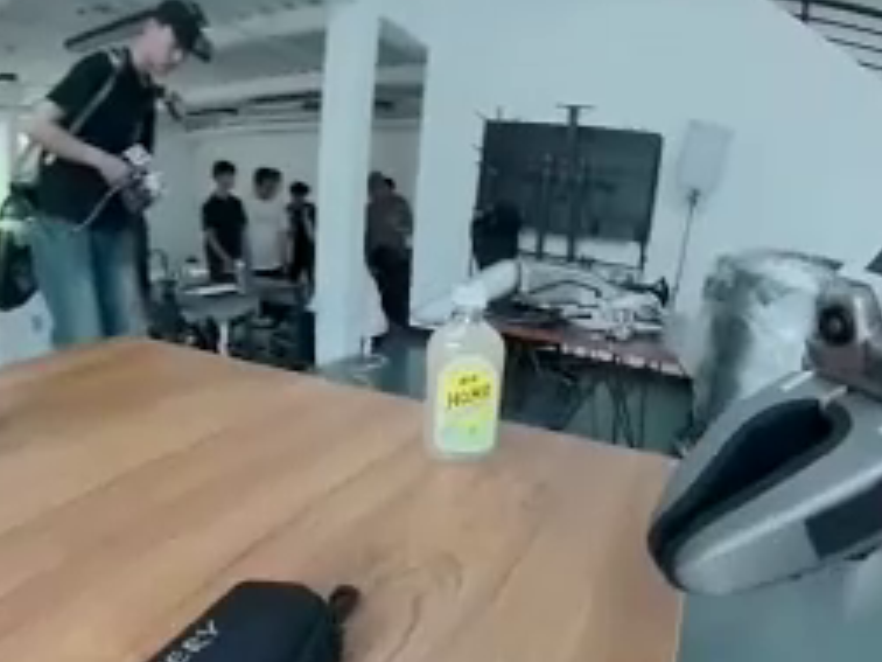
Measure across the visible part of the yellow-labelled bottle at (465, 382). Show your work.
Real span ≈ 16.1 cm
Edge pixels: (465, 288), (465, 457)
Span in the image = 457 − 288 = 169 px
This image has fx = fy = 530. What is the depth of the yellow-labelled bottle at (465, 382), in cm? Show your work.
Depth = focal length × real span / span in the image = 530 × 16.1 / 169 = 50.5 cm
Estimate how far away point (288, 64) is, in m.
3.635
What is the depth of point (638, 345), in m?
1.333
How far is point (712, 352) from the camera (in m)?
2.284
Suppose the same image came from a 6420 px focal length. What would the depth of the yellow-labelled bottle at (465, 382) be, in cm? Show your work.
Depth = focal length × real span / span in the image = 6420 × 16.1 / 169 = 611.6 cm
